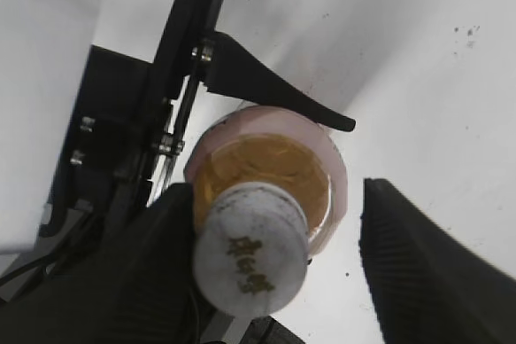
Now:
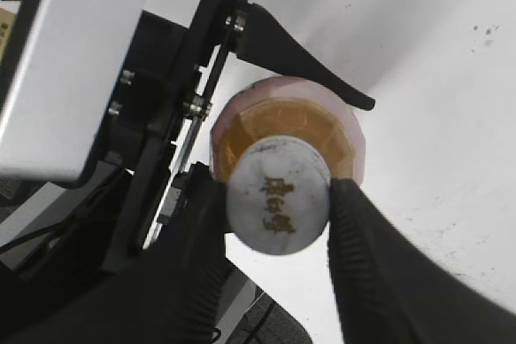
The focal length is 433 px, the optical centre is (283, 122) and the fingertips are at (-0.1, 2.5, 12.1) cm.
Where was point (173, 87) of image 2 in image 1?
[138, 130]
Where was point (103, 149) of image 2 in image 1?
[70, 198]
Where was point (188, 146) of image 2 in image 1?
[164, 182]
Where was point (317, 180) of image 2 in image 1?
[284, 229]
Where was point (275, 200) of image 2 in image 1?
[246, 260]
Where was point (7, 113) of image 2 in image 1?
out of view
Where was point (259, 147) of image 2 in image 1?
[219, 206]
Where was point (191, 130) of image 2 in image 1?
[166, 167]
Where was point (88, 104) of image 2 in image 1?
[35, 172]
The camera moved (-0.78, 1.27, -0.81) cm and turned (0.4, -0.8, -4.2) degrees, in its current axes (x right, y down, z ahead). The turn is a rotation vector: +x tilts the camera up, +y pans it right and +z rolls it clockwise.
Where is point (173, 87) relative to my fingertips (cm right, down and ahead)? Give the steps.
In image 1: (138, 130)
Lens distortion: small
With the camera's turn undone = (138, 130) rotated by (-0.4, 0.8, 4.2) degrees = (144, 123)
Shift in y = 123 - 87 = 36 px
Pixels from centre = 123 - 122 = 1 px
Depth = (focal length * move down - pixels from centre * move ahead) / shift = (433 * 1.27 - 1 * (-0.81)) / 36 = (549.91 - (-0.81)) / 36 = 550.72 / 36 = 15.3 cm
Right of the camera = (x - centre x) * depth / focal length = (173 - 283) * 15.3 / 433 = -3.9 cm
Down from the camera = (y - centre y) * depth / focal length = (87 - 122) * 15.3 / 433 = -1.2 cm
From the fingertips = (right, down, depth) - fingertips = (-3.9, -1.2, 15.3) - (-0.1, 2.5, 12.1) = (-3.8, -3.7, 3.2) cm
Would closing now pinch that exact spot? no
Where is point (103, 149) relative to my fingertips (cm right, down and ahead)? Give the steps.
In image 1: (70, 198)
Lens distortion: small
With the camera's turn undone = (70, 198) rotated by (-0.4, 0.8, 4.2) degrees = (72, 185)
Shift in y = 185 - 149 = 36 px
Pixels from centre = 185 - 122 = 63 px
Depth = (focal length * move down - pixels from centre * move ahead) / shift = (433 * 1.27 - 63 * (-0.81)) / 36 = (549.91 - (-51.03)) / 36 = 600.94 / 36 = 16.7 cm
Right of the camera = (x - centre x) * depth / focal length = (103 - 283) * 16.7 / 433 = -6.9 cm
Down from the camera = (y - centre y) * depth / focal length = (149 - 122) * 16.7 / 433 = 1.0 cm
From the fingertips = (right, down, depth) - fingertips = (-6.9, 1.0, 16.7) - (-0.1, 2.5, 12.1) = (-6.8, -1.5, 4.6) cm
Would closing now pinch that exact spot? no
